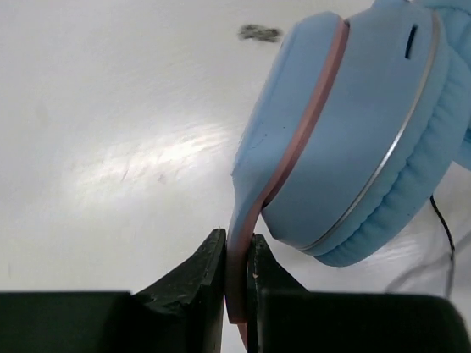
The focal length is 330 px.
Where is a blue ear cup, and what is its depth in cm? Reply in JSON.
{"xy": [384, 143], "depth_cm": 7.7}
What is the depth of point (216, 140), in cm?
25.1
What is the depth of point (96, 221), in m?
0.263
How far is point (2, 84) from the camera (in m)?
0.241
